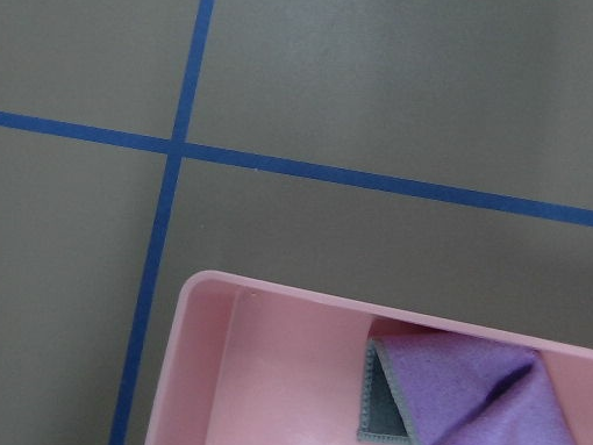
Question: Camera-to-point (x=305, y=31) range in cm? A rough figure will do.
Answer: 36 centimetres.

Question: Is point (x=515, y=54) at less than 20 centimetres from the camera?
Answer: No.

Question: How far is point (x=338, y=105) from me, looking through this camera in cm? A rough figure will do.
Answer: 36 centimetres.

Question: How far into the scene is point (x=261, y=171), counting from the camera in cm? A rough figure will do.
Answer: 36 centimetres.

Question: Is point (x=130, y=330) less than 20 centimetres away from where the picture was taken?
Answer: No.

